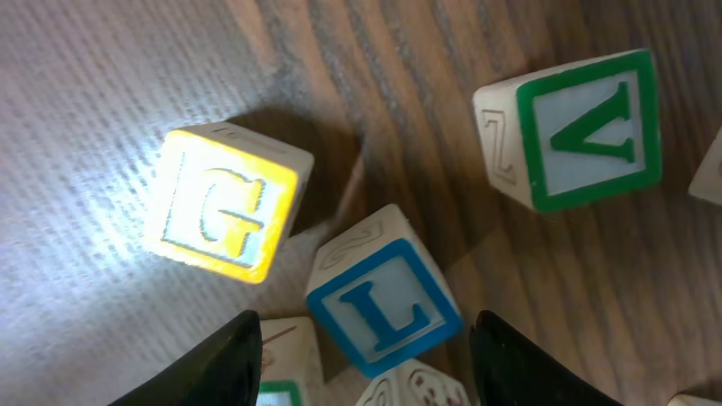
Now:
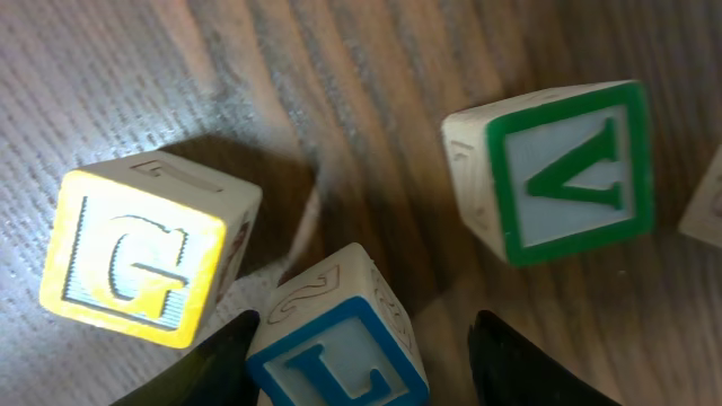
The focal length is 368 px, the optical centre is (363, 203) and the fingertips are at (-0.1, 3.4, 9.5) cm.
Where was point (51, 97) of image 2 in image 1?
[135, 77]
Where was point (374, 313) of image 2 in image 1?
[415, 253]
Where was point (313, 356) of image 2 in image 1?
[363, 292]
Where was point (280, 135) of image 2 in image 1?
[330, 108]
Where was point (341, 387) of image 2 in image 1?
[387, 319]
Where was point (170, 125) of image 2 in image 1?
[235, 100]
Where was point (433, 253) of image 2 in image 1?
[464, 213]
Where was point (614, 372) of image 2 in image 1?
[628, 326]
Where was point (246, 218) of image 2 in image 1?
[305, 177]
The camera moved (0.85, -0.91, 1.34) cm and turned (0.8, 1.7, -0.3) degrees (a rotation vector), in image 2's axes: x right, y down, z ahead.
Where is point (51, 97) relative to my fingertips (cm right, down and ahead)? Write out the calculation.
In image 1: (135, 77)
Lens distortion: small
Corrected for the turn = (135, 77) rotated by (-0.8, -1.7, 0.3) degrees = (121, 79)
Shift in x = 121 - 51 = 70 px
Pixels from centre = 121 - 363 = -242 px
Depth = (focal length * move right - pixels from centre * move ahead) / shift = (368 * 0.85 - (-242) * 1.34) / 70 = (312.8 - (-324.28)) / 70 = 637.08 / 70 = 9.1 cm
Right of the camera = (x - centre x) * depth / focal length = (51 - 363) * 9.1 / 368 = -7.7 cm
Down from the camera = (y - centre y) * depth / focal length = (97 - 203) * 9.1 / 368 = -2.6 cm
From the fingertips = (right, down, depth) - fingertips = (-7.7, -2.6, 9.1) - (-0.1, 3.4, 9.5) = (-7.6, -6.0, -0.4) cm
Between the fingers? no
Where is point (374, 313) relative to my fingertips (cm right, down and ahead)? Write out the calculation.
In image 1: (415, 253)
Lens distortion: small
Corrected for the turn = (415, 253) rotated by (-0.8, -1.7, 0.3) degrees = (404, 258)
Shift in y = 258 - 313 = -55 px
Pixels from centre = 258 - 203 = 55 px
Depth = (focal length * move down - pixels from centre * move ahead) / shift = (368 * (-0.91) - 55 * 1.34) / (-55) = (-334.88 - 73.7) / (-55) = -408.58 / (-55) = 7.4 cm
Right of the camera = (x - centre x) * depth / focal length = (374 - 363) * 7.4 / 368 = 0.2 cm
Down from the camera = (y - centre y) * depth / focal length = (313 - 203) * 7.4 / 368 = 2.2 cm
From the fingertips = (right, down, depth) - fingertips = (0.2, 2.2, 7.4) - (-0.1, 3.4, 9.5) = (0.3, -1.2, -2.1) cm
Between the fingers? no
